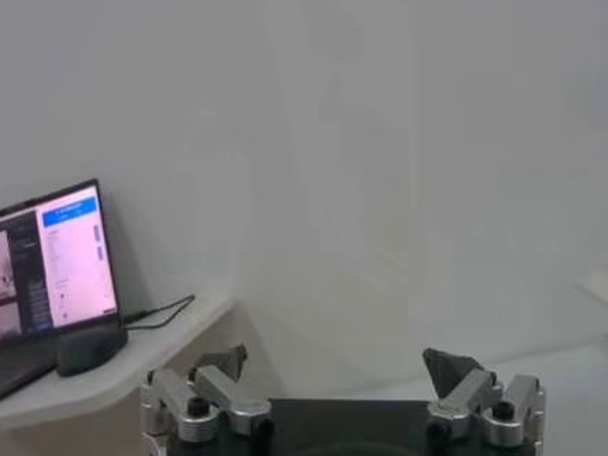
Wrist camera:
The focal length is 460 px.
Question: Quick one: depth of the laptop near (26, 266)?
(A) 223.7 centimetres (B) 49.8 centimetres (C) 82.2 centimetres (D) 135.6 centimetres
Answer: (C)

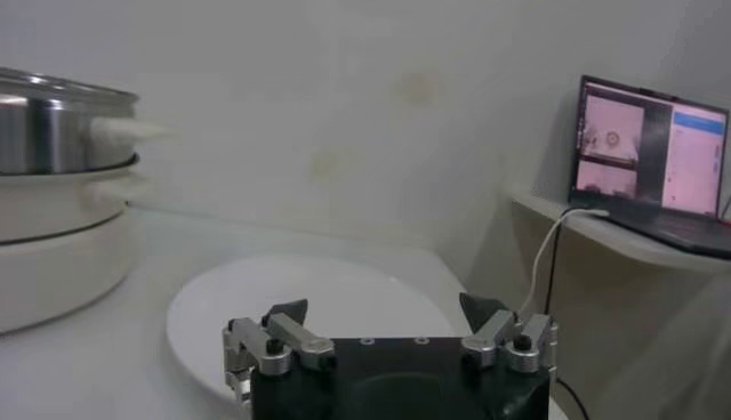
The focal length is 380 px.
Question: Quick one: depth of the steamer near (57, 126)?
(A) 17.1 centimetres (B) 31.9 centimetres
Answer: (B)

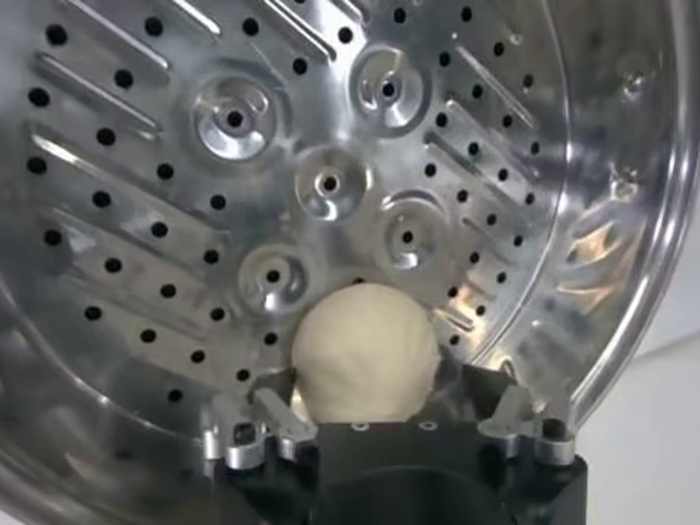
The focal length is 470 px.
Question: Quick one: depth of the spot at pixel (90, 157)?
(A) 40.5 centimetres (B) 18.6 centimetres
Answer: (B)

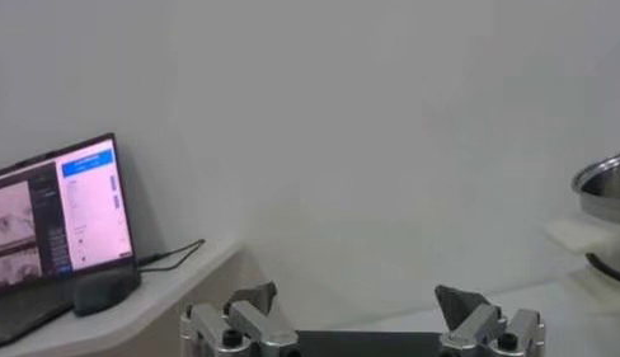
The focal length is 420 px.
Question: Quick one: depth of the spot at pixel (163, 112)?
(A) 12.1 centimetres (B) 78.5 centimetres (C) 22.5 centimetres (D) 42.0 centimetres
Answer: (B)

